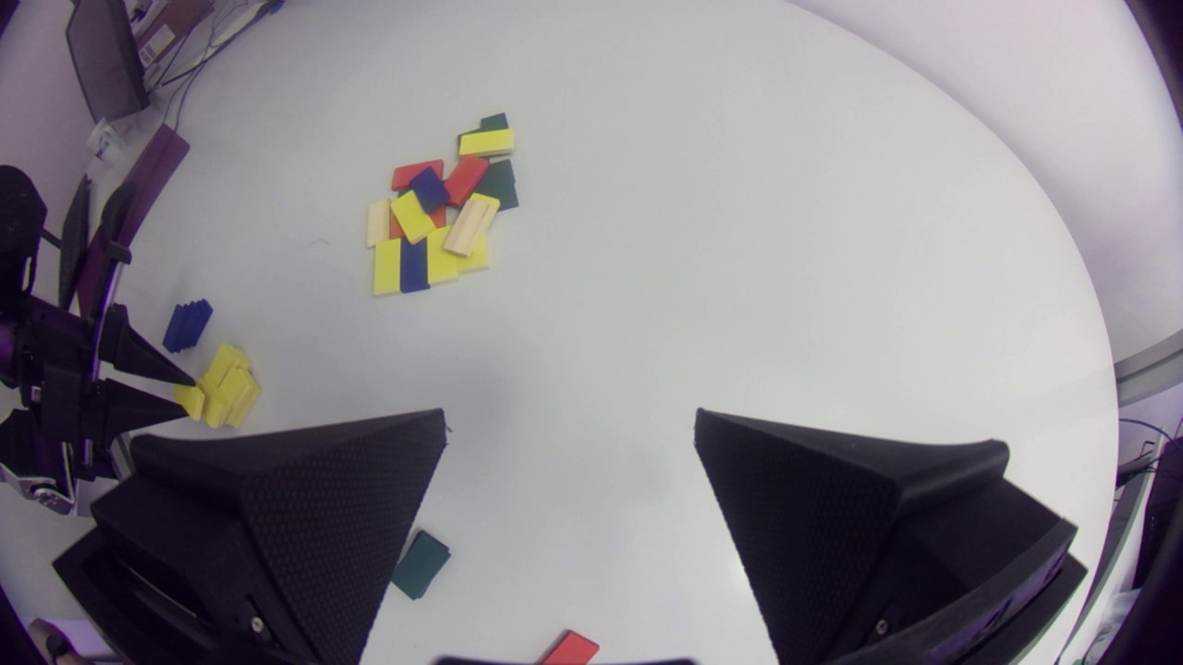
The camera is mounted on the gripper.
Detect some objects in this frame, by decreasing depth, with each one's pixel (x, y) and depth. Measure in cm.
dark green block: [498, 182]; 29.3 cm
red block: [469, 169]; 29.3 cm
blue block: [432, 193]; 28.1 cm
blue block: [413, 269]; 27.4 cm
natural wooden block: [475, 217]; 27.3 cm
dark green block: [425, 556]; 20.7 cm
red block: [573, 648]; 18.9 cm

